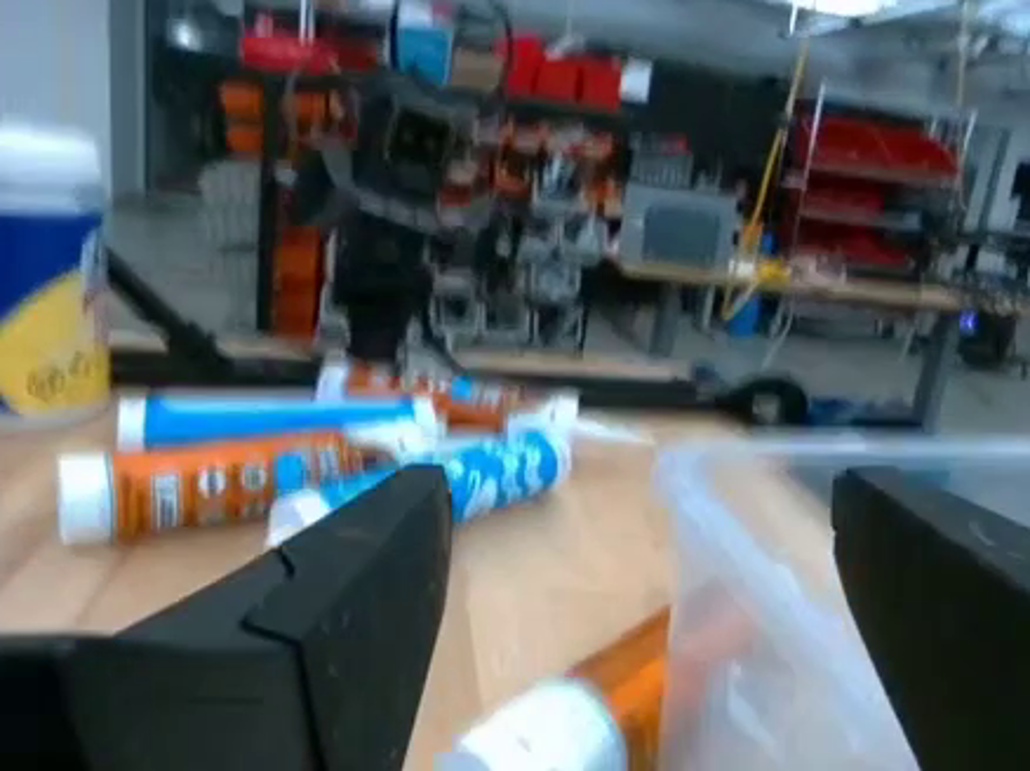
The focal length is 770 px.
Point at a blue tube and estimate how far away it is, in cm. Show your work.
Location: (165, 419)
Edges: (117, 424), (434, 409)
Size in pixels = sqrt((434 - 117)**2 + (424 - 409)**2) = 317 px
Real size ~ 21.5 cm
Depth = focal length * real size / size in pixels = 770 * 21.5 / 317 = 52.2 cm
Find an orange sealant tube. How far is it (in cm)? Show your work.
Location: (137, 492)
Edges: (242, 439), (250, 519)
Size in pixels = sqrt((250 - 242)**2 + (519 - 439)**2) = 80 px
Real size ~ 4.9 cm
Depth = focal length * real size / size in pixels = 770 * 4.9 / 80 = 47.2 cm
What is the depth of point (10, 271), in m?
0.520
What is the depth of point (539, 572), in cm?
47.2
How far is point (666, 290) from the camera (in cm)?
274.3
